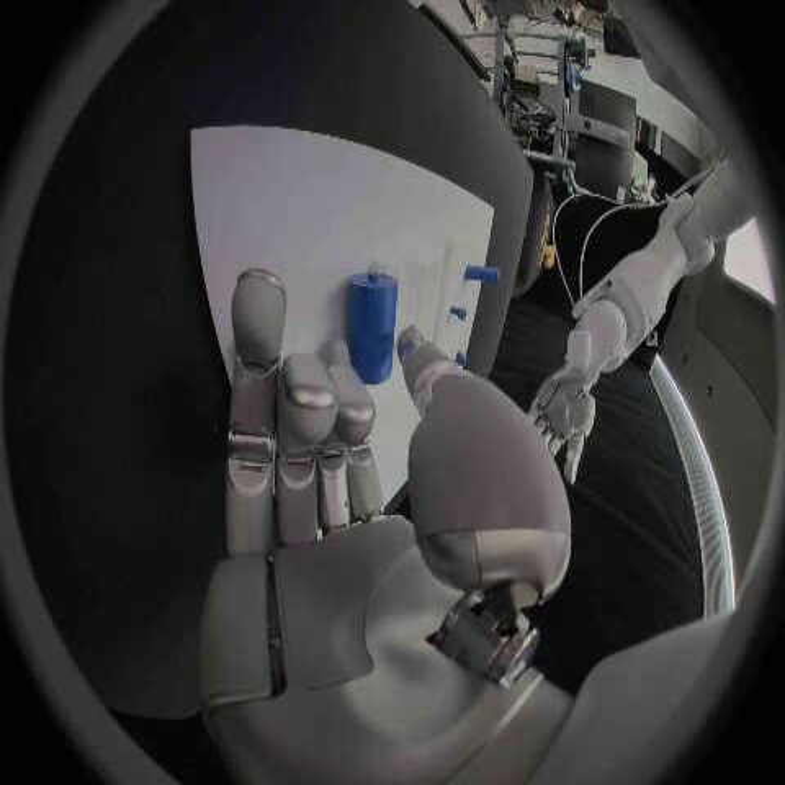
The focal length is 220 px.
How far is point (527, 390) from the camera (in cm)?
138.5
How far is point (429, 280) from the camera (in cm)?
21.9
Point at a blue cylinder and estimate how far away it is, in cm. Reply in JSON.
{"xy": [372, 324], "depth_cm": 13.7}
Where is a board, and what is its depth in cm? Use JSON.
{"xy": [313, 197], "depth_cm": 10.2}
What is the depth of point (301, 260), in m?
0.114
